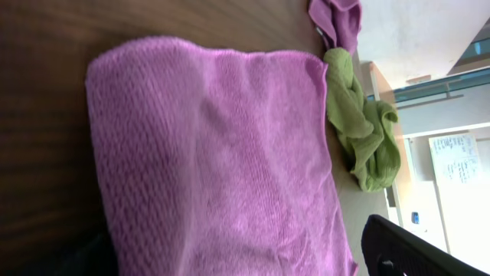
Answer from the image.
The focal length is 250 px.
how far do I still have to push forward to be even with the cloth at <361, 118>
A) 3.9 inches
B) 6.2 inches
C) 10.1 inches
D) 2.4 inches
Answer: C
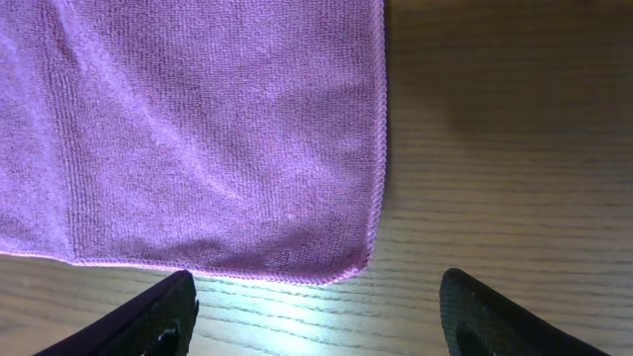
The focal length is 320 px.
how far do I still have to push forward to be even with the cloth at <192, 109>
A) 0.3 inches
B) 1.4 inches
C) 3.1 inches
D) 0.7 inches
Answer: C
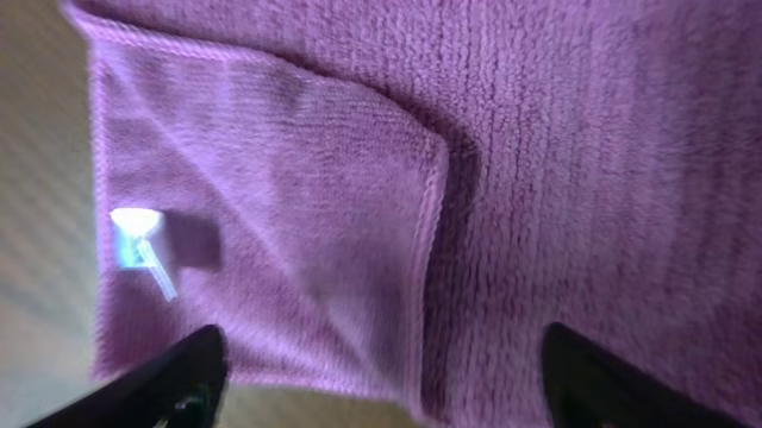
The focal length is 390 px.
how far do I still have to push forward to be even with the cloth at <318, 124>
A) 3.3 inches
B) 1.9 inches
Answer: B
